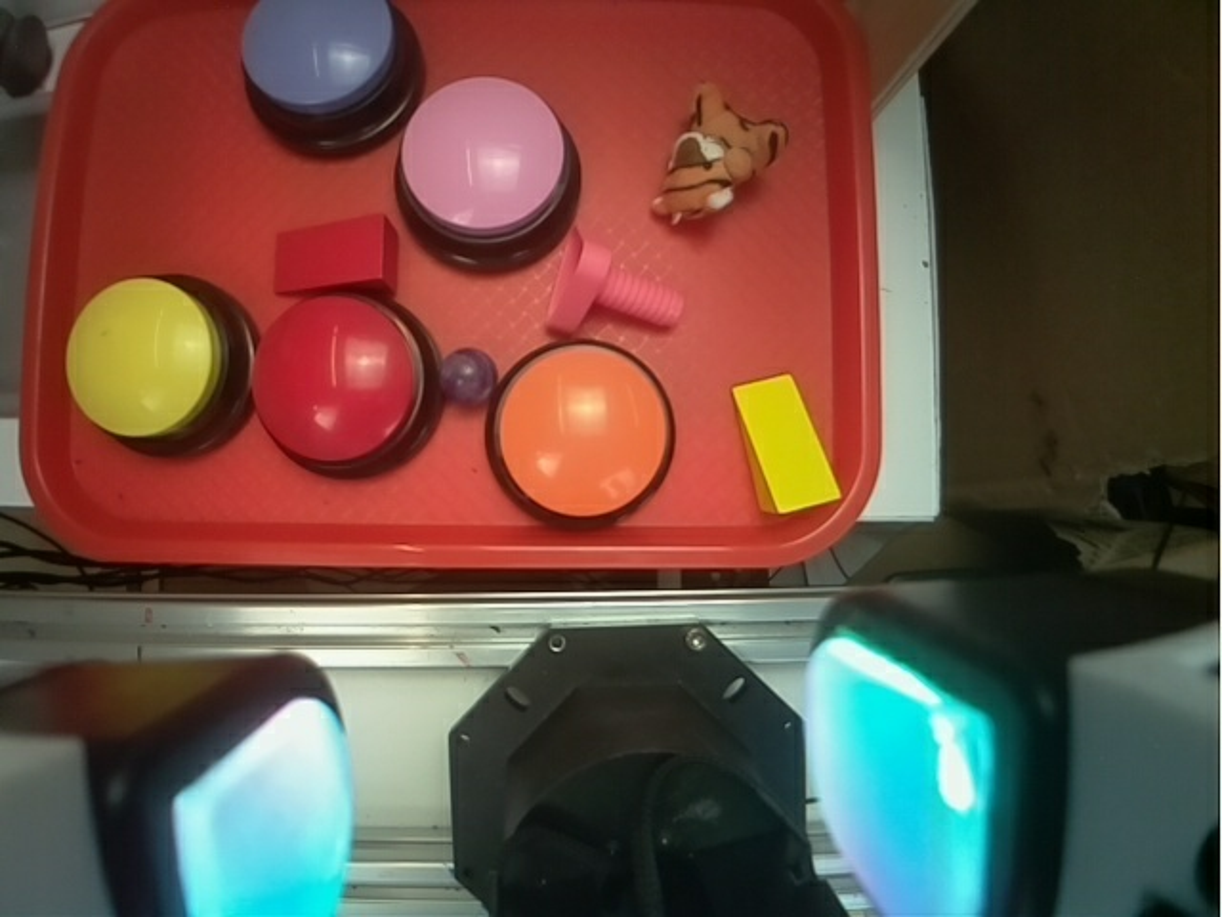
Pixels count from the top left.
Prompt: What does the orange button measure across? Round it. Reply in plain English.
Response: 0.09 m

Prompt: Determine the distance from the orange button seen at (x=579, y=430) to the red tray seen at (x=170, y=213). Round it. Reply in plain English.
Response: Somewhere around 0.24 m.

